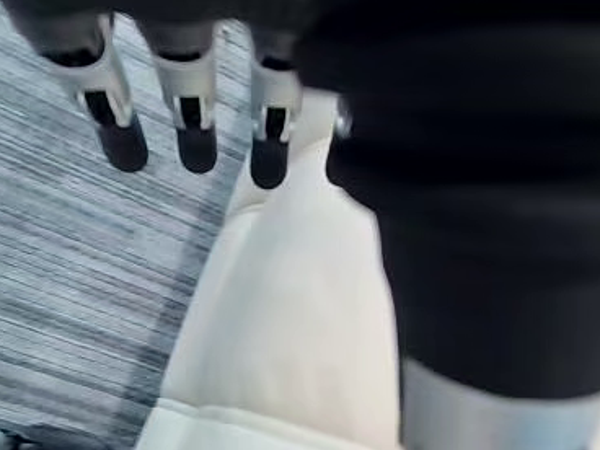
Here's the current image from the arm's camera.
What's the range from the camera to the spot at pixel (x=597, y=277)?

2.1in

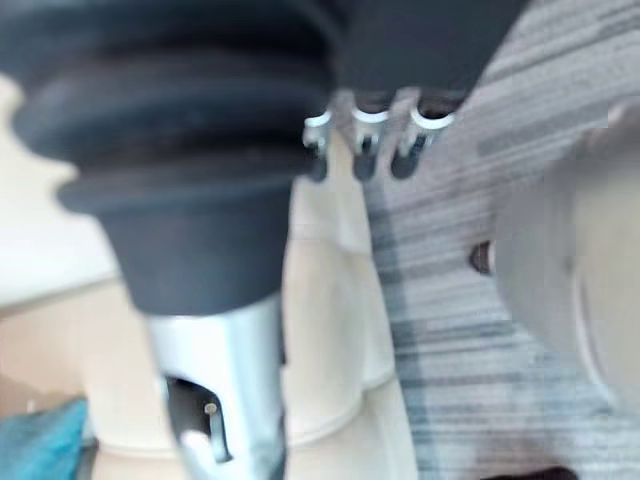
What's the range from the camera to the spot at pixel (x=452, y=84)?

3.0in

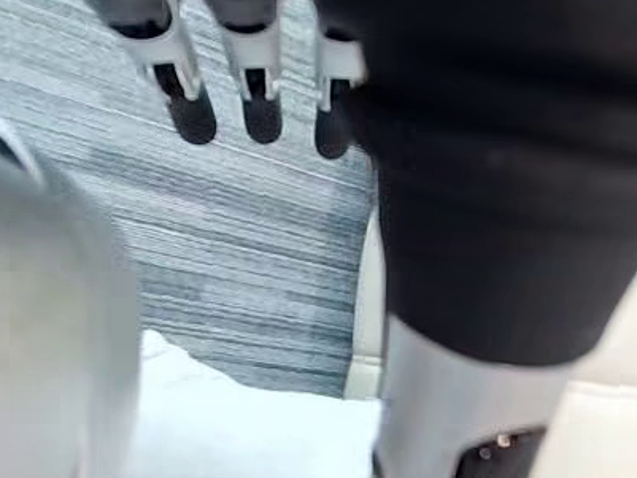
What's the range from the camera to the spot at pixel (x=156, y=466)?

15.0in

